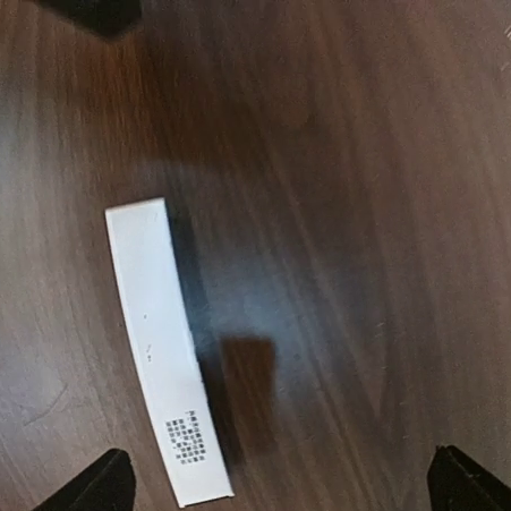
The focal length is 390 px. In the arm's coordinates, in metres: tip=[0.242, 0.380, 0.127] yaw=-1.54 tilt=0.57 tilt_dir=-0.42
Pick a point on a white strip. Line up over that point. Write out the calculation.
White strip: at (148, 283)
Going straight down, the gripper lands at: (226, 390)
Error right in the picture: about -0.038 m
Error up in the picture: about 0.056 m
Picture right, in the arm's axes = (cos(yaw), sin(yaw)) = (cos(-1.54), sin(-1.54)) = (0.031, -1.000)
Picture up, in the arm's axes = (-sin(yaw), cos(yaw)) = (1.000, 0.031)
Move = error right * picture right + error up * picture up = -0.038 * (0.031, -1.000) + 0.056 * (1.000, 0.031) = (0.055, 0.040) m
Target = tip + move = (0.242, 0.380) + (0.055, 0.040) = (0.297, 0.420) m
Distance to move = sqrt(0.055^2 + 0.040^2) = 0.068 m
Lined up already (within 0.02 m)? 0.068 >= 0.02, so no
